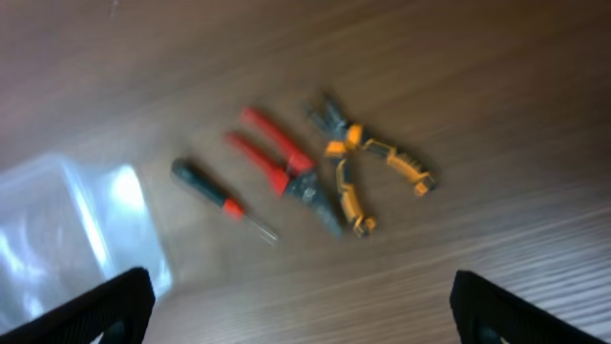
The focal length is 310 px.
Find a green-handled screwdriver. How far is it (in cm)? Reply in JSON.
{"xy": [185, 170], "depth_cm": 34.7}
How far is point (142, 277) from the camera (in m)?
0.09
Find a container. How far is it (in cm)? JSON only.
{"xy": [77, 227], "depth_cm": 39.5}
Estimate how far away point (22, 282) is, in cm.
41.5
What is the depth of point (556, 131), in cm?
29.8
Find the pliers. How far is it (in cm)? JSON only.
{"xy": [293, 180], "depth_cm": 33.3}
